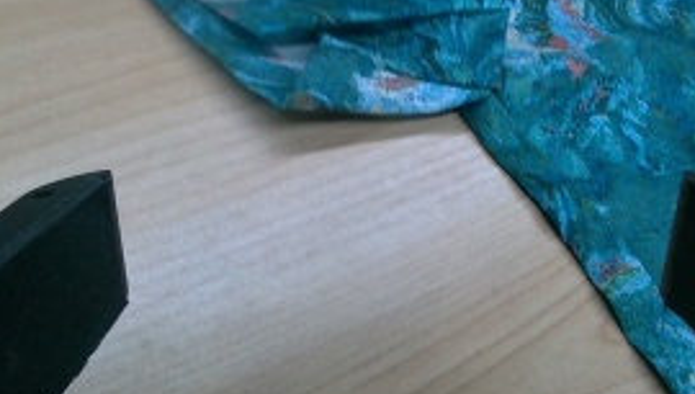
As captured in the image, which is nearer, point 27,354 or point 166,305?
point 27,354

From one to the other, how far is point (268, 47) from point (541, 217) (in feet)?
0.325

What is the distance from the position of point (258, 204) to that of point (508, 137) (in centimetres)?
7.7

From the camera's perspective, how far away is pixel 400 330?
0.141 metres

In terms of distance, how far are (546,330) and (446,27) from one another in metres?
0.098

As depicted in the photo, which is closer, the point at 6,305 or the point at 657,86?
the point at 6,305

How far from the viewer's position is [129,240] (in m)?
0.145

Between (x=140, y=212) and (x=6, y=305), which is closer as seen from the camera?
(x=6, y=305)

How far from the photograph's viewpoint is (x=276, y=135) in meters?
0.165

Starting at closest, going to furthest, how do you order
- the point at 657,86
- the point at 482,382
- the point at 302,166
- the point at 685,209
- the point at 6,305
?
the point at 6,305, the point at 685,209, the point at 482,382, the point at 302,166, the point at 657,86

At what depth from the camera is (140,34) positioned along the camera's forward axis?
17.9cm

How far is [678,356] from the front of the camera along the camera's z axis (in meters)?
0.142

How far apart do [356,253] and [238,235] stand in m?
0.032

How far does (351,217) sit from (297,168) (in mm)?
21

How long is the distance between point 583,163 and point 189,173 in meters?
0.116

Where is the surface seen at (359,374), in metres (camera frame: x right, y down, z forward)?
(0.003, 0.042, 0.134)

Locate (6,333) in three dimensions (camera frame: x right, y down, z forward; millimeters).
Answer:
(-38, 15, 63)

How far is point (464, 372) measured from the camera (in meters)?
0.137

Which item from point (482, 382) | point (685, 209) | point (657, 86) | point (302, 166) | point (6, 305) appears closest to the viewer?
point (6, 305)

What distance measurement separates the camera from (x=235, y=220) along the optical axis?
15.1 cm

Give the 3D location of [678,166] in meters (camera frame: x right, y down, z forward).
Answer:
(0.102, -0.010, 0.173)

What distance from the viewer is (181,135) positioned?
0.162 meters

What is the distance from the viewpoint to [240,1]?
0.184 m
